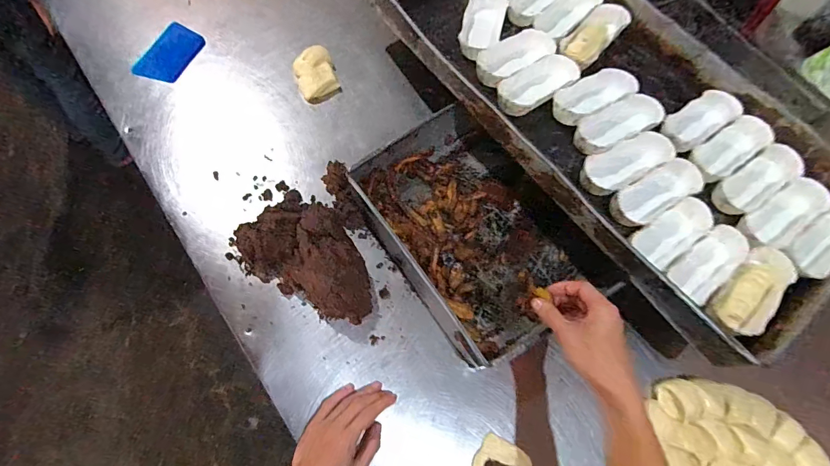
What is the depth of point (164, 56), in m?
0.72
